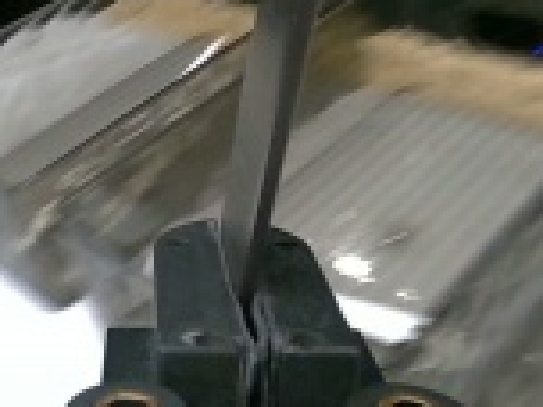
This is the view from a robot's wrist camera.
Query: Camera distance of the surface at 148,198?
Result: 35.0 centimetres
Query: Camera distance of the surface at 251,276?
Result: 9.1 centimetres
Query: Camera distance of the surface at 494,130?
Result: 44.1 centimetres
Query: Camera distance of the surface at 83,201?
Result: 34.2 centimetres
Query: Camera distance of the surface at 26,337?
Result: 35.6 centimetres
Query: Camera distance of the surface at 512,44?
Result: 44.3 centimetres
